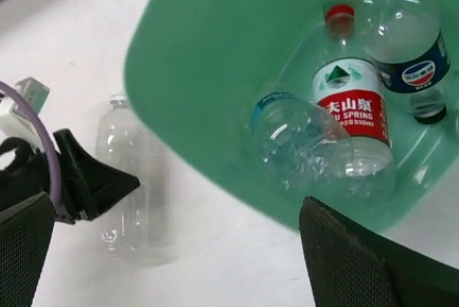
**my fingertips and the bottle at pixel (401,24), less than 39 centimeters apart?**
yes

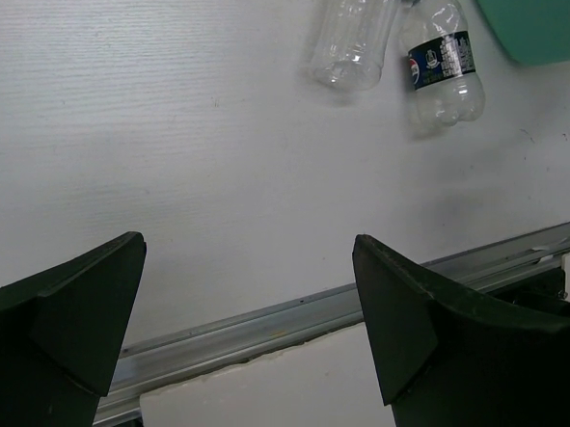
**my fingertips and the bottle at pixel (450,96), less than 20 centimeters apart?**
no

